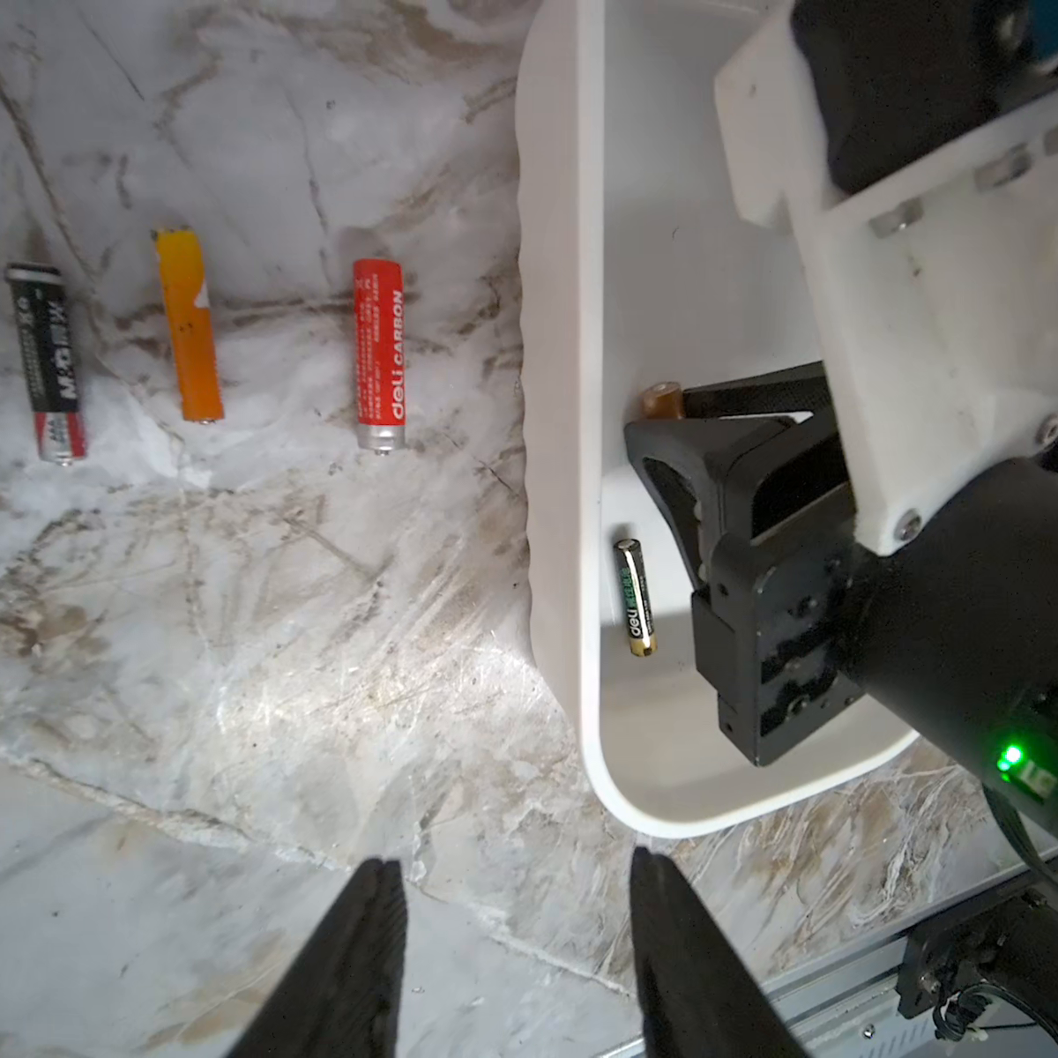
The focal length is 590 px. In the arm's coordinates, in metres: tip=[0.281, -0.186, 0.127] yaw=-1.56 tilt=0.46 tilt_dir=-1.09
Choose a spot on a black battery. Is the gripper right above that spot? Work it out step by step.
Black battery: pixel (635, 597)
Going straight down, the gripper lands at: (380, 622)
Gap right in the picture: about 0.091 m
Gap up in the picture: about -0.001 m
Picture right, in the arm's axes = (cos(yaw), sin(yaw)) = (cos(-1.56), sin(-1.56)) = (0.011, -1.000)
Picture up, in the arm's axes = (-sin(yaw), cos(yaw)) = (1.000, 0.011)
Move = gap right * picture right + gap up * picture up = 0.091 * (0.011, -1.000) + (-0.001) * (1.000, 0.011) = (0.000, -0.091) m
Target = tip + move = (0.281, -0.186) + (0.000, -0.091) = (0.281, -0.277) m
Length of the move = sqrt(0.000^2 + (-0.091)^2) = 0.091 m
Lined up (within 0.02 m)? 0.091 >= 0.02, so no
